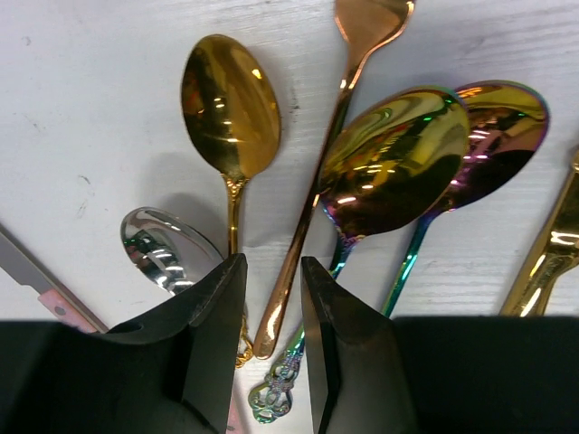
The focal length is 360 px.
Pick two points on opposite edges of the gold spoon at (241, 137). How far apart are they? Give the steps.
Actual size ~ 3.0 cm
Edge pixels: (199, 152), (280, 124)
Size in the image = sqrt((280 - 199)**2 + (152 - 124)**2) = 86 px
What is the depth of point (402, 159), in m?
0.102
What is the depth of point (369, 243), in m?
0.150
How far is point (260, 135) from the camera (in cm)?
11.7
